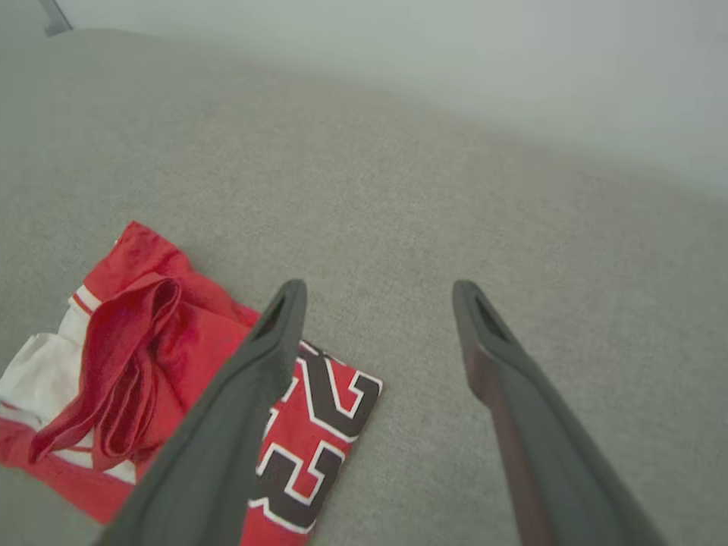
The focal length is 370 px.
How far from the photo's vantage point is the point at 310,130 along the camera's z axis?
381 millimetres

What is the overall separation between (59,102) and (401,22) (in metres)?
0.450

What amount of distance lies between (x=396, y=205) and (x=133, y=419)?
237 millimetres

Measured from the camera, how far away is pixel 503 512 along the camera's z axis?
8.09 inches

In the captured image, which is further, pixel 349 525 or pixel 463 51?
pixel 463 51

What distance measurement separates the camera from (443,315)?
0.262 metres

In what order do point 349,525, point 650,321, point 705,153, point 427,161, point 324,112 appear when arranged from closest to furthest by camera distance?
1. point 349,525
2. point 650,321
3. point 427,161
4. point 324,112
5. point 705,153

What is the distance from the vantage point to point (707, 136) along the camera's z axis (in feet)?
1.435

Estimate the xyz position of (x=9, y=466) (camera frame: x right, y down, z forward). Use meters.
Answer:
(-0.232, 0.127, 0.236)

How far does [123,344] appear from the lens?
0.211 meters

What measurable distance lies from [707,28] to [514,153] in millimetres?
260

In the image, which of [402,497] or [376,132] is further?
[376,132]

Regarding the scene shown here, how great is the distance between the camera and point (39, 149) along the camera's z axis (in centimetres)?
38.4

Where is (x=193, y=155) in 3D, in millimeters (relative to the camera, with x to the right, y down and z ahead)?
(-166, -115, 362)

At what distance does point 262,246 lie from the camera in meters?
0.299

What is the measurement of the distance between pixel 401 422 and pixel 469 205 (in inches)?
7.42

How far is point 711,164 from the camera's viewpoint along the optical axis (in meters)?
0.458

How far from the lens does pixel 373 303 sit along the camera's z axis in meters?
0.269

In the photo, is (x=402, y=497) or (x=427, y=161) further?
(x=427, y=161)

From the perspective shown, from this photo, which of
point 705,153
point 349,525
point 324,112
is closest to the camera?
point 349,525

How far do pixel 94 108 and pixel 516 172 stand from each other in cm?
46.9

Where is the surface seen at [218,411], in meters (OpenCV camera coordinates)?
(-0.026, 0.025, 0.066)

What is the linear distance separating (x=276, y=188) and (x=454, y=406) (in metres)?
0.233
